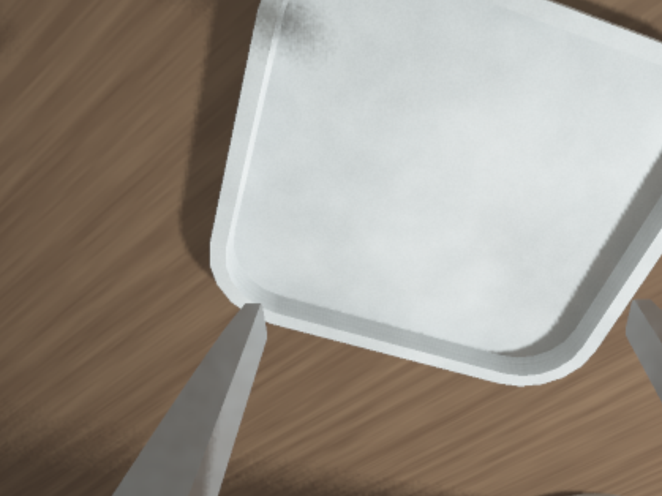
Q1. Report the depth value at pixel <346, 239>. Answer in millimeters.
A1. Roughly 224 mm.

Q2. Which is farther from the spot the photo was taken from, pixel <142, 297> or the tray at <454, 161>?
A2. Pixel <142, 297>.

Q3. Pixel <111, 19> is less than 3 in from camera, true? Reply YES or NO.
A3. NO.

